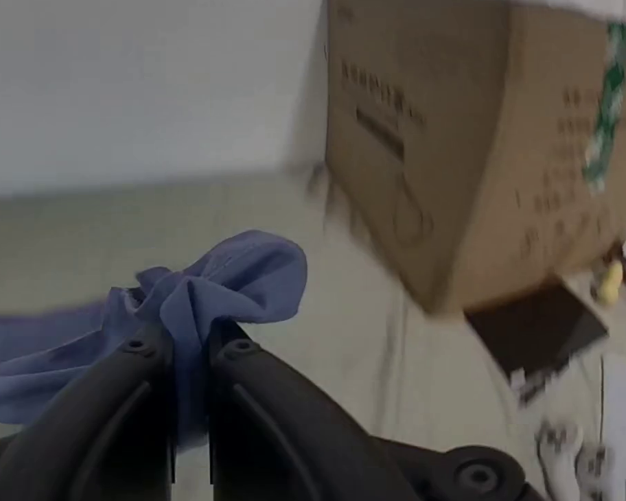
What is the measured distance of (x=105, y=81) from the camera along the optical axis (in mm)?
752

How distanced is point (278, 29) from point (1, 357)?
871mm

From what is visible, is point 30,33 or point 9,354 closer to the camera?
point 9,354

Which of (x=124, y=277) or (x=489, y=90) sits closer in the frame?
(x=489, y=90)

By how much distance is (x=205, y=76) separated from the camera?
823 mm

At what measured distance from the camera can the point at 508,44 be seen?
1.213 ft

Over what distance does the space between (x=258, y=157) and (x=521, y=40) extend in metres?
0.749

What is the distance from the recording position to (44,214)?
0.762 m

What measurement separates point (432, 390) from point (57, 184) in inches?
38.69

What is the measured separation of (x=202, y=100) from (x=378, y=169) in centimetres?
45.0

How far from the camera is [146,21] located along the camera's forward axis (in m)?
0.697

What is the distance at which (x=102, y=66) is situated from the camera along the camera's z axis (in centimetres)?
72.7

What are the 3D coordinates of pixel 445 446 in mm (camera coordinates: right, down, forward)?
(186, 258, 476)

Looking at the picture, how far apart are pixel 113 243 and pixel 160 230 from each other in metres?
0.103

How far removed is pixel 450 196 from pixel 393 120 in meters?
0.195

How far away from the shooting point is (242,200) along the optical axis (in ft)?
2.887

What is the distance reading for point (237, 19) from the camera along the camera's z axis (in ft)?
2.490

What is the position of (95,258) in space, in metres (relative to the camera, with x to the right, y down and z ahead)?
(-0.412, 0.029, 0.673)

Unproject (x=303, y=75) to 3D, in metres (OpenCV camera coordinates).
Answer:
(-0.007, -0.421, 0.893)

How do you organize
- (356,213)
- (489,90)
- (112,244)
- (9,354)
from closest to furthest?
(489,90)
(9,354)
(112,244)
(356,213)

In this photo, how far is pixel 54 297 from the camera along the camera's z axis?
22.78 inches

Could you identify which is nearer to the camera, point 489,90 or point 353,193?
point 489,90

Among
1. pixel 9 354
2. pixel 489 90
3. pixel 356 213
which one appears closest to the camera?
pixel 489 90
